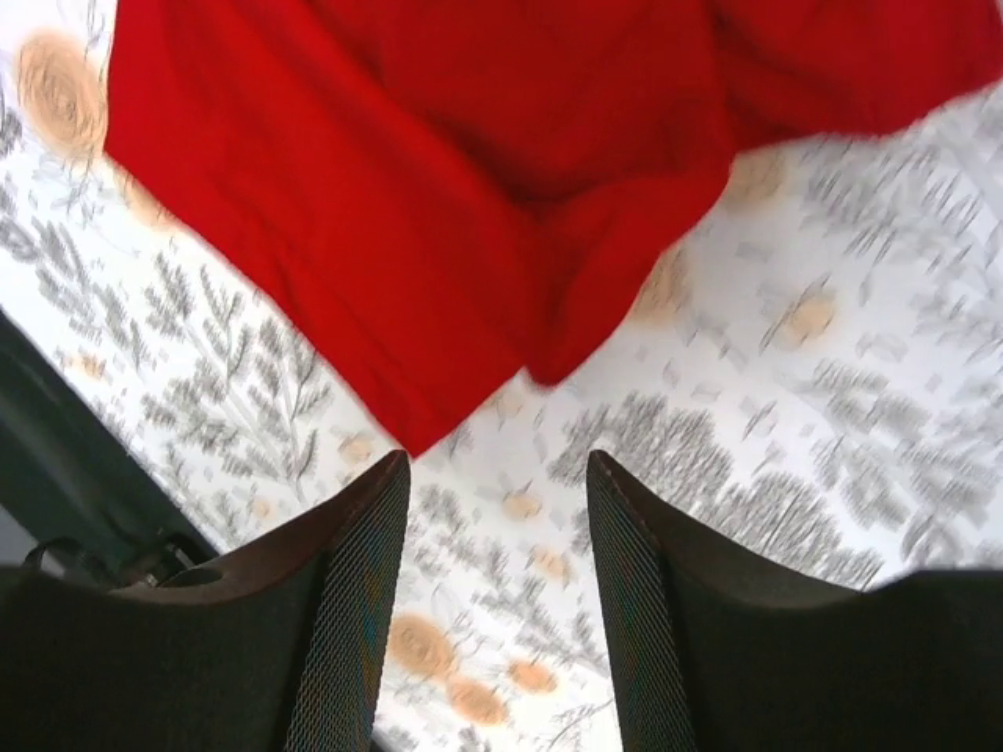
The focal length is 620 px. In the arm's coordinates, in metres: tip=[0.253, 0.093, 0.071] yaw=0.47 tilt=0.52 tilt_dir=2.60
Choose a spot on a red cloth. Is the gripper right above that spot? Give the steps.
Red cloth: at (293, 110)
Going straight down, the gripper lands at: (552, 366)
Error right in the picture ≈ -0.080 m
Error up in the picture ≈ 0.077 m
Picture right, in the arm's axes = (cos(yaw), sin(yaw)) = (cos(0.47), sin(0.47)) = (0.892, 0.453)
Picture up, in the arm's axes = (-sin(yaw), cos(yaw)) = (-0.453, 0.892)
Move = error right × picture right + error up × picture up = -0.080 × (0.892, 0.453) + 0.077 × (-0.453, 0.892) = (-0.106, 0.032) m
New position = tip + move = (0.253, 0.093) + (-0.106, 0.032) = (0.147, 0.125) m
Length of the move = √((-0.106)² + 0.032²) = 0.111 m
Lined up (within 0.02 m)? 0.111 ≥ 0.02, so no
